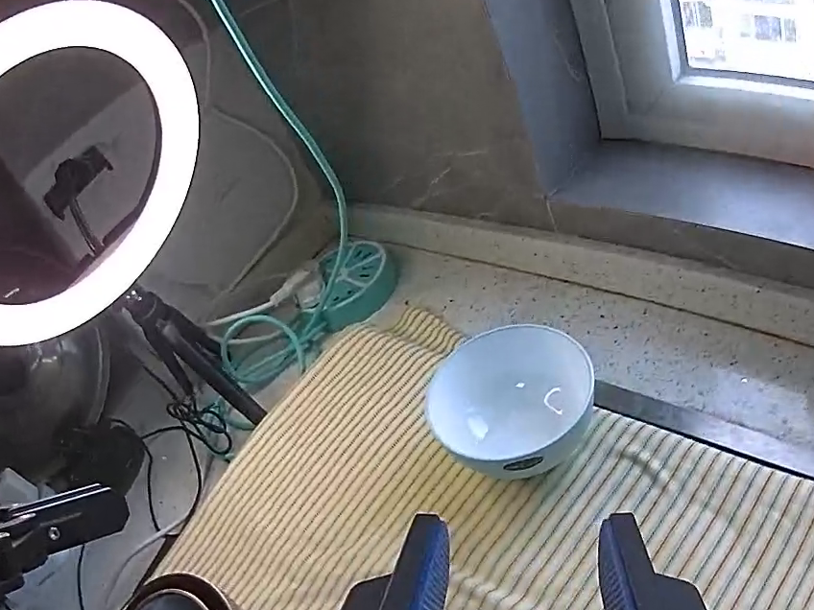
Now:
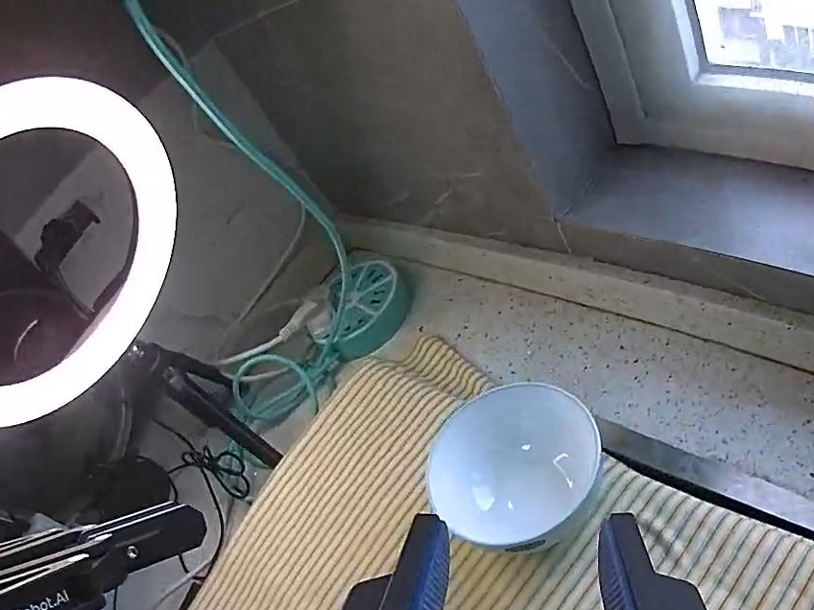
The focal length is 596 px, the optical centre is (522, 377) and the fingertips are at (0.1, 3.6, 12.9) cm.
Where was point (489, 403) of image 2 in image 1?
[483, 343]
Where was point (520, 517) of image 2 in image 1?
[515, 442]
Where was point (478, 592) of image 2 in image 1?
[471, 521]
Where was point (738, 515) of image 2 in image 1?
[717, 451]
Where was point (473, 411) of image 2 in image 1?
[468, 352]
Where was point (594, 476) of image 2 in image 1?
[584, 409]
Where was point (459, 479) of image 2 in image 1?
[455, 409]
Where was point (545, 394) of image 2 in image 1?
[539, 334]
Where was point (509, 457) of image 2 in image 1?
[503, 392]
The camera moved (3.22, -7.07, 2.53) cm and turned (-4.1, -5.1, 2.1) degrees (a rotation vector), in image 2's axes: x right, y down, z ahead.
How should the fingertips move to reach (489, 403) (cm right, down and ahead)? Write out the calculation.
Match in image 1: (483, 343)
Lens distortion: small
Corrected for the turn = (483, 343) rotated by (4.1, 5.1, -2.1) degrees = (534, 301)
Shift in y = 301 - 403 = -102 px
Pixels from centre = 301 - 377 = -76 px
Depth = (focal length · move down - pixels from centre · move ahead) / shift = (596 · (-7.07) - (-76) · 2.53) / (-102) = (-4213.72 - (-192.28)) / (-102) = -4021.44 / (-102) = 39.4 cm
Right of the camera = (x - centre x) · depth / focal length = (489 - 522) · 39.4 / 596 = -2.2 cm
Down from the camera = (y - centre y) · depth / focal length = (403 - 377) · 39.4 / 596 = 1.7 cm
Offset = (right, down, depth) - fingertips = (-2.2, 1.7, 39.4) - (0.1, 3.6, 12.9) = (-2.3, -1.9, 26.5) cm
Would closing now pinch that exact spot? no
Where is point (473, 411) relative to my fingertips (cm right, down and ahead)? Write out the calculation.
Match in image 1: (468, 352)
Lens distortion: small
Corrected for the turn = (468, 352) rotated by (4.1, 5.1, -2.1) degrees = (519, 310)
Shift in y = 310 - 411 = -101 px
Pixels from centre = 310 - 377 = -67 px
Depth = (focal length · move down - pixels from centre · move ahead) / shift = (596 · (-7.07) - (-67) · 2.53) / (-101) = (-4213.72 - (-169.51)) / (-101) = -4044.21 / (-101) = 40.0 cm
Right of the camera = (x - centre x) · depth / focal length = (473 - 522) · 40.0 / 596 = -3.3 cm
Down from the camera = (y - centre y) · depth / focal length = (411 - 377) · 40.0 / 596 = 2.3 cm
Offset = (right, down, depth) - fingertips = (-3.3, 2.3, 40.0) - (0.1, 3.6, 12.9) = (-3.4, -1.3, 27.1) cm
Would closing now pinch that exact spot? no
